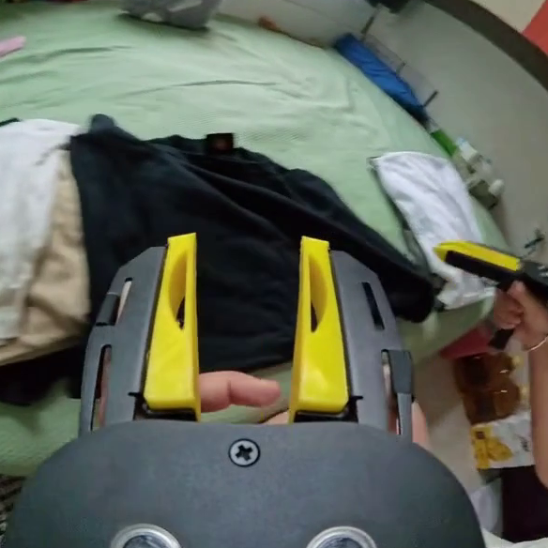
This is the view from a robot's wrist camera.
The camera depth at pixel (174, 136) is sixteen inches.
Comparing how far pixel (86, 96) and pixel (368, 145) are from the camera, the farther is pixel (368, 145).
From where the picture was taken, pixel (448, 404) is about forty-six inches away.
Pixel (431, 391) sits forty-five inches from the camera.
Pixel (260, 85) lies at roughly twenty-eight inches from the camera.
